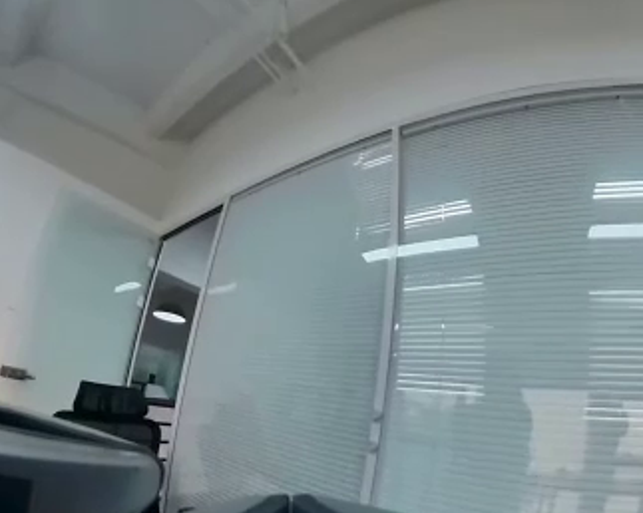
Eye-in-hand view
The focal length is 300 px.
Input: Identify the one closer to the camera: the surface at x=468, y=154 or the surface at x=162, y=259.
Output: The surface at x=468, y=154
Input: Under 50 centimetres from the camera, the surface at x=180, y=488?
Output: Nope
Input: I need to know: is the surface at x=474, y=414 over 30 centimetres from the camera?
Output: Yep
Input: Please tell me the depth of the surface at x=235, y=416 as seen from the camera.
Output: Roughly 108.4 centimetres
